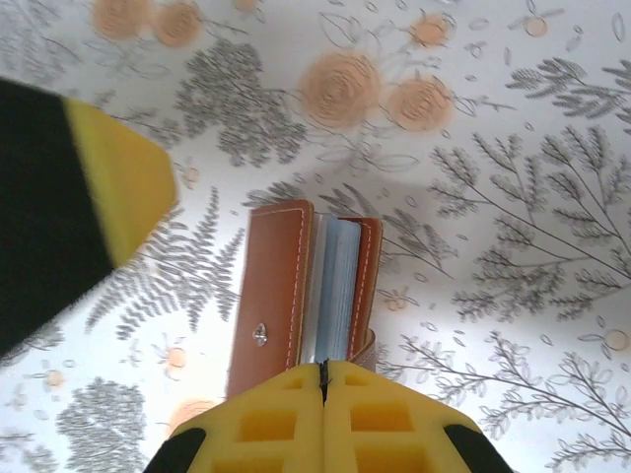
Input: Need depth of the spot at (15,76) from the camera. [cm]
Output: 24.3 cm
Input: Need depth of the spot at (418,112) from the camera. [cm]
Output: 19.0 cm
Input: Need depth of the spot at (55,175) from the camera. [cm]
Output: 7.1 cm
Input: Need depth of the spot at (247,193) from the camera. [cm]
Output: 20.5 cm
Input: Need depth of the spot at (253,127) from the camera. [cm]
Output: 20.7 cm
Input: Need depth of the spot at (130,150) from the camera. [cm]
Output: 8.8 cm
